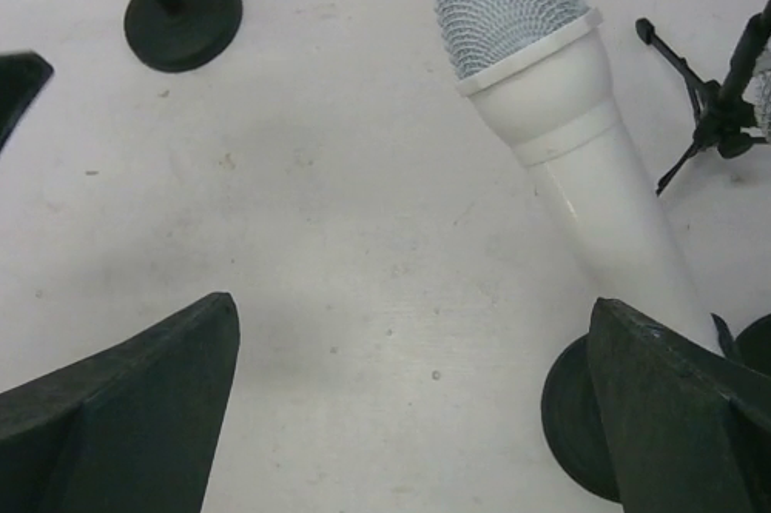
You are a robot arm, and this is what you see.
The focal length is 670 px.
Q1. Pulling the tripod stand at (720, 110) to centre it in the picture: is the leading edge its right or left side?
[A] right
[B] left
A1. B

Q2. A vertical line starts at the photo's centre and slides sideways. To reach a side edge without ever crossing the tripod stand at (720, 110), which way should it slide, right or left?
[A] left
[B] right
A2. A

